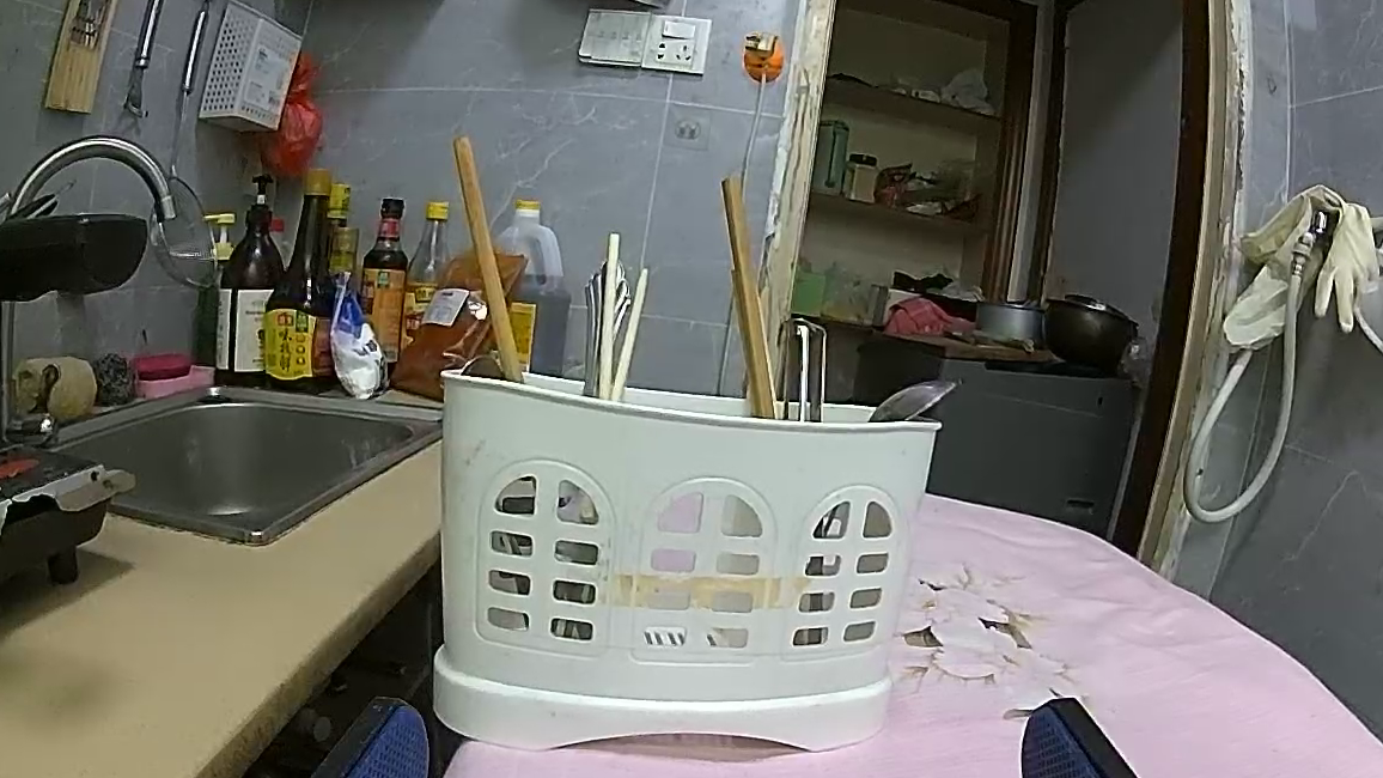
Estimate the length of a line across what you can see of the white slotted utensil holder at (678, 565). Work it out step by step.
True size: about 17.3 cm
Edges: (442, 559), (911, 567)
Size in pixels = sqrt((911 - 442)^2 + (567 - 559)^2) = 469 px
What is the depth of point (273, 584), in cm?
31.4
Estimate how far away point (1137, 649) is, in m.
0.394
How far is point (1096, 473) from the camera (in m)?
1.420
